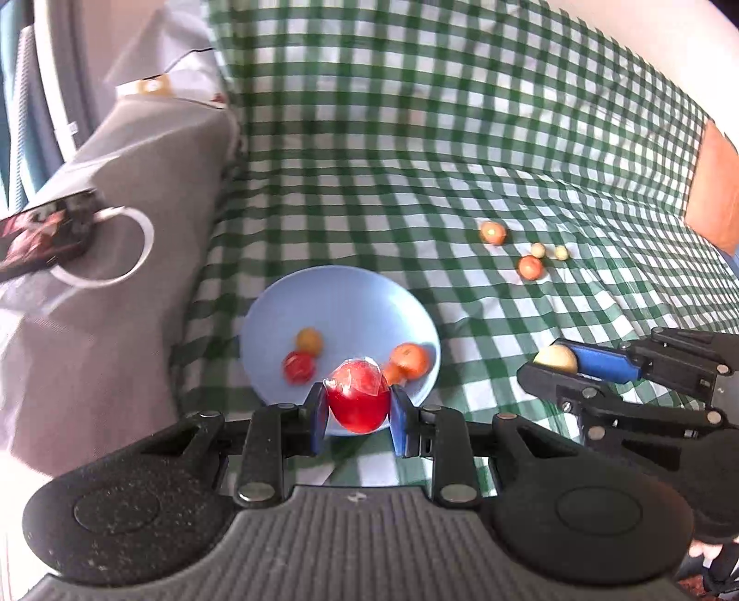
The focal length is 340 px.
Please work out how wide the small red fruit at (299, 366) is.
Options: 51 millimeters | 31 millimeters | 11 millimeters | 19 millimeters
31 millimeters
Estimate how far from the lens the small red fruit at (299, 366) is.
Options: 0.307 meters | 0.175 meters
0.307 meters
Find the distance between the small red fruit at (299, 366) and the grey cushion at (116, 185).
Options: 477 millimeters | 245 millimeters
245 millimeters
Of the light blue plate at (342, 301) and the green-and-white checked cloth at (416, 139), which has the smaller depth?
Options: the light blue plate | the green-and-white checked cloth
the light blue plate
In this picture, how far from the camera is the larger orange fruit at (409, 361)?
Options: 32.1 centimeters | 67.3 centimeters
32.1 centimeters
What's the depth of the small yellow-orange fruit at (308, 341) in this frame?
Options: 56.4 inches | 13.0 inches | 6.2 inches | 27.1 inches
13.0 inches
